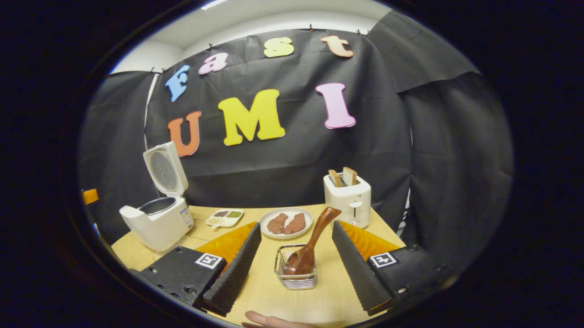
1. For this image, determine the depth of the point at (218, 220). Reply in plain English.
Depth: 538 mm.
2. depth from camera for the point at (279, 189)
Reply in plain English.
Looks like 793 mm.
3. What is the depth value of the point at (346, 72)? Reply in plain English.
About 651 mm.
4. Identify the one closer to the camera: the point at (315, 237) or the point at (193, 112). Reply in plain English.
Should be the point at (315, 237).
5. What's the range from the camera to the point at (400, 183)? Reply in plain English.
Around 741 mm.
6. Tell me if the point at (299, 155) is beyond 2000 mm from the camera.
no
